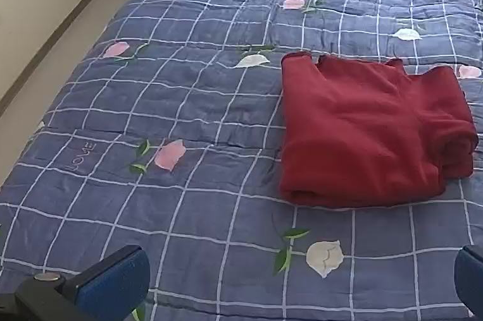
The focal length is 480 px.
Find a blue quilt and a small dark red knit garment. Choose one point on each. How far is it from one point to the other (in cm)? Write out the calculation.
Blue quilt: pixel (157, 146), depth ~ 61.0 cm
Small dark red knit garment: pixel (371, 132), depth ~ 58.0 cm
Difference in the image plane ~ 27.8 cm
Depth difference = 61.0 - 58.0 = 3.0 cm
Distance = sqrt(difference in the image plane**2 + depth difference**2) = sqrt(27.8**2 + 3.0**2) = 28.0 cm
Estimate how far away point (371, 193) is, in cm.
53.5
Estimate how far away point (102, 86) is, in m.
0.685
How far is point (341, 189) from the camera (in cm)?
53.5
